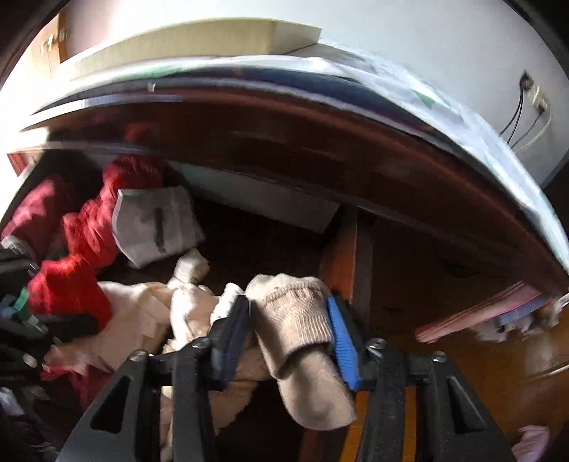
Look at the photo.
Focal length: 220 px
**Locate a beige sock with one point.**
column 298, row 338

